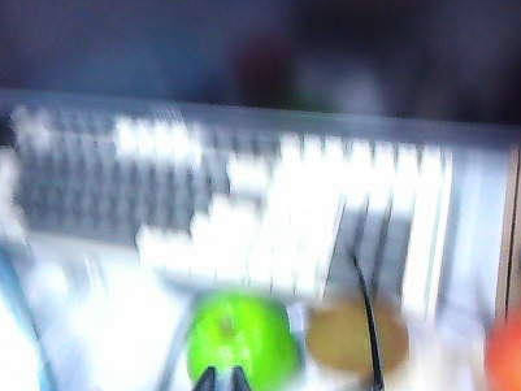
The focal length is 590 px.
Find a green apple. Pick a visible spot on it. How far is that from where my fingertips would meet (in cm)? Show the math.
Where the fingertips would meet: pixel (222, 369), depth ≈ 9.6 cm
Green apple: pixel (239, 329), depth ≈ 39.2 cm
Forward = object depth − fingertip depth = 39.2 − 9.6 = 29.6 cm
Right of the fingertips ≈ -1.6 cm
Down from the fingertips ≈ 8.8 cm
Total distance = √(forward² + right² + down²) = √(29.6² + (-1.6)² + 8.8²) = 30.9 cm
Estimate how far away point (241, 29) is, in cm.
30.9
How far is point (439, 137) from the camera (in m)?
0.339
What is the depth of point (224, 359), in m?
0.384
